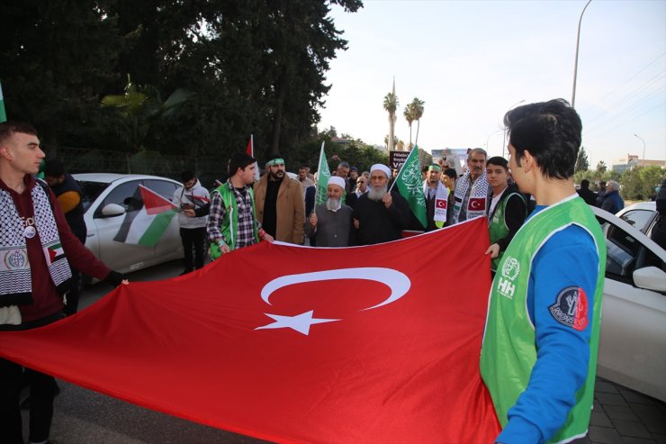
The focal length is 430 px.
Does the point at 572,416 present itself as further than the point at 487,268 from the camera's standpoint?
No

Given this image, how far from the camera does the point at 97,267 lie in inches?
125

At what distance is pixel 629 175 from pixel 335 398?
4894cm

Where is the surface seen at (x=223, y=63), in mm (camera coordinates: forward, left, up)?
(19156, 4900, 7098)

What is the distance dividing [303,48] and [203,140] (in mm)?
8285

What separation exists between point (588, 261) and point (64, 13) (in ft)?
39.8

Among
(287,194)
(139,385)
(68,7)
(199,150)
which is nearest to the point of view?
(139,385)

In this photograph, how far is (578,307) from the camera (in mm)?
1288

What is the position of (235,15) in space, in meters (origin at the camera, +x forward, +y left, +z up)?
(19.45, 4.44, 9.38)

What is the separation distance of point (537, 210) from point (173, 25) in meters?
21.5

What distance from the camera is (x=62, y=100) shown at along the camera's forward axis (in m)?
10.4

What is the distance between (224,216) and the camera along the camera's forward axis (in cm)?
463

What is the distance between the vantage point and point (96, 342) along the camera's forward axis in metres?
2.76

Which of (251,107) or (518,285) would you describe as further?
(251,107)

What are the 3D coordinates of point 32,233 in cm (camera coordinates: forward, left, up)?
(271, 190, -7)

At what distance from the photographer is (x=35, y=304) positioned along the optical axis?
2756mm

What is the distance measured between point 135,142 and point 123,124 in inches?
155

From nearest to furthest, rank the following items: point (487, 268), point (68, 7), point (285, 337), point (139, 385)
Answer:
point (139, 385) → point (285, 337) → point (487, 268) → point (68, 7)

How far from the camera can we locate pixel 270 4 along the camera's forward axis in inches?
852

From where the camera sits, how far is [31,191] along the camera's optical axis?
275cm

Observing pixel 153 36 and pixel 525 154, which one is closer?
pixel 525 154

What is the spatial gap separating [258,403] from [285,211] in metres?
3.82

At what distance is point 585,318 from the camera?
1294 mm
